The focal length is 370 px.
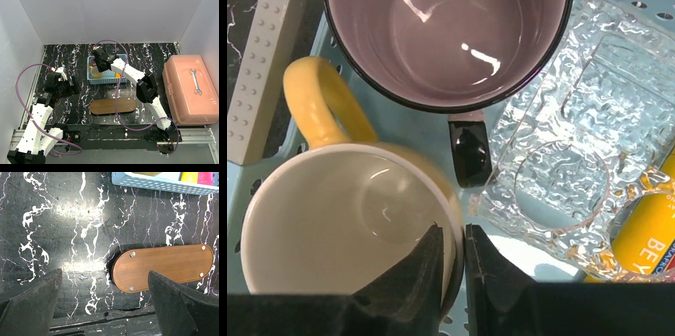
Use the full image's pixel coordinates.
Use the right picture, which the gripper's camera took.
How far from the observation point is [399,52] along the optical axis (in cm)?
20.1

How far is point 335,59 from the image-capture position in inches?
7.49

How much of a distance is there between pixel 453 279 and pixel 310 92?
82 mm

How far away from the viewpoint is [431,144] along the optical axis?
0.749 feet

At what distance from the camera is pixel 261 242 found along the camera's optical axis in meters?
0.13

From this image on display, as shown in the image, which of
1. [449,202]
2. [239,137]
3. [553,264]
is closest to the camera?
[449,202]

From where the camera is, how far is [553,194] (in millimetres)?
230

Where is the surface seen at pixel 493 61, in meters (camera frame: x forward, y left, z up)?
(0.217, -0.025, 0.062)

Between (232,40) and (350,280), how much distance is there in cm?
16.4

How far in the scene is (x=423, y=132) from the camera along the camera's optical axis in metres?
0.23

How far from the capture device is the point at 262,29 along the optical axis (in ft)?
0.46

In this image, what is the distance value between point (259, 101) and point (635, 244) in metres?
0.20

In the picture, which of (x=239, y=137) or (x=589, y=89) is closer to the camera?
(x=239, y=137)

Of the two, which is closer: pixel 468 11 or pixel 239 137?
pixel 239 137

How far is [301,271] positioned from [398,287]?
7.8 centimetres

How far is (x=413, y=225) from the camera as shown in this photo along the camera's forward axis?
0.17 metres

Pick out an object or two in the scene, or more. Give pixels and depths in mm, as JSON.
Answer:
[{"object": "yellow mug", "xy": [327, 222], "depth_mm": 155}]

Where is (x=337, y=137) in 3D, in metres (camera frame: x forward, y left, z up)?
(0.130, 0.040, 0.011)
